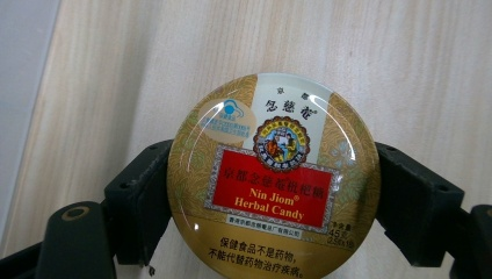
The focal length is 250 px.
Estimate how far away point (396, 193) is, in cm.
7.8
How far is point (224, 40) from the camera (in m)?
0.118
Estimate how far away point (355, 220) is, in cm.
7.7
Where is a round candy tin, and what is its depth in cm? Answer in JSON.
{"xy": [274, 167], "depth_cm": 7.8}
